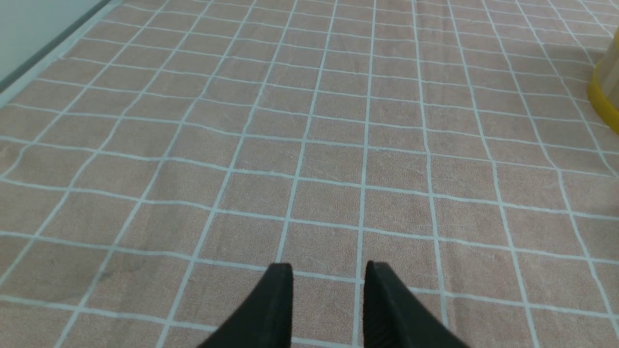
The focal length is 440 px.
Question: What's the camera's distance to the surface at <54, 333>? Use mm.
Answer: 214mm.

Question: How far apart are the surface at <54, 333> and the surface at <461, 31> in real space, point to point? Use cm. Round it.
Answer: 48cm.

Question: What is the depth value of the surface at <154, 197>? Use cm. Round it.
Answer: 28cm.

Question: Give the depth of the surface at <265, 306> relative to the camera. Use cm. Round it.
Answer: 9cm.

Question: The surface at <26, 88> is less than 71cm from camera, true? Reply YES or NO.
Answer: YES.

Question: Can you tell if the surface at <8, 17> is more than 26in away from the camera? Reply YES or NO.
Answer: NO.

